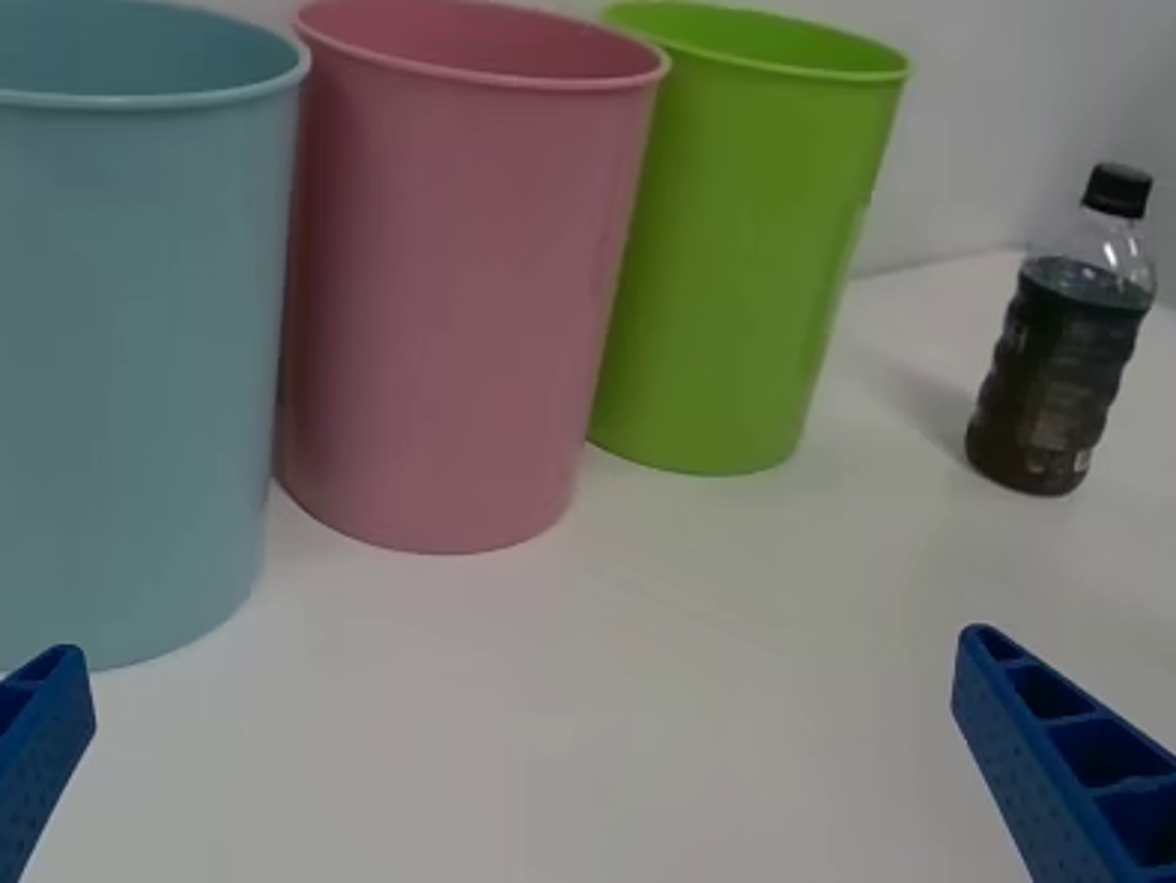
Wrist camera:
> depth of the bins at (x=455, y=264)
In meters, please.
around 0.458 m
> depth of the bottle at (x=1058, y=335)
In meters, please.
around 0.609 m
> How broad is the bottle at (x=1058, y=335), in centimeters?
around 6.7 cm
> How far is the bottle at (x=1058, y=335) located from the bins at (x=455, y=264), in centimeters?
around 34.0 cm
